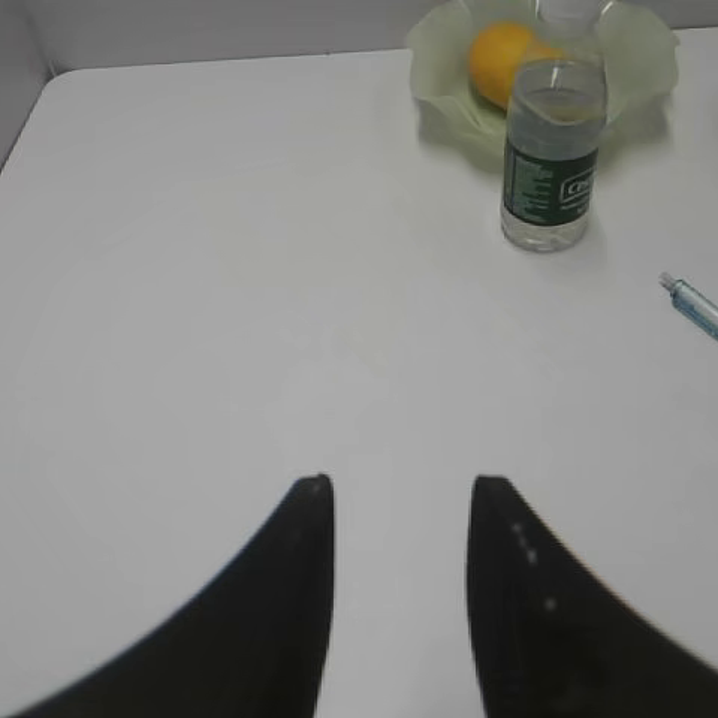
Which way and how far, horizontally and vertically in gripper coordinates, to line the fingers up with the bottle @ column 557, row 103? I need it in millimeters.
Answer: 96 mm right, then 43 mm up
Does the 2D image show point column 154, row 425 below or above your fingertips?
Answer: Above
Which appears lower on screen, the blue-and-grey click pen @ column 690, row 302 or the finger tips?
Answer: The finger tips
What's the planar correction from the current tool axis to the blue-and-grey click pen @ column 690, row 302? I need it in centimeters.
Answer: 18.5 cm right, then 7.3 cm down
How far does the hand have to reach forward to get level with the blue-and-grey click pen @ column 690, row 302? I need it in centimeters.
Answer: Approximately 33.2 cm
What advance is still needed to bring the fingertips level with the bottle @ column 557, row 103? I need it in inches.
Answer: Approximately 13.5 in
